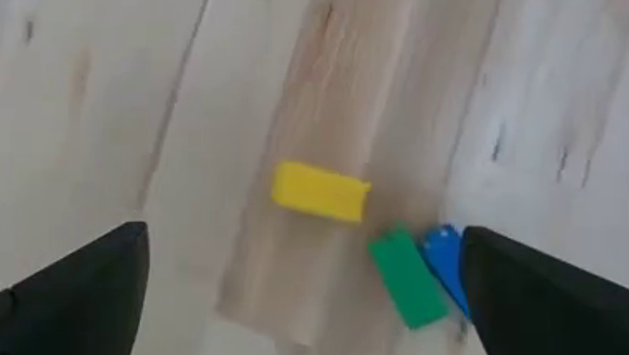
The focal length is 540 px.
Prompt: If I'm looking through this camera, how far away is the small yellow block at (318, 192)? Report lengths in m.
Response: 0.215 metres

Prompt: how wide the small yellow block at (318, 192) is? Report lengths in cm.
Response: 1.7 centimetres

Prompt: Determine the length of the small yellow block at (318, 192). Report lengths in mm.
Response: 37 millimetres

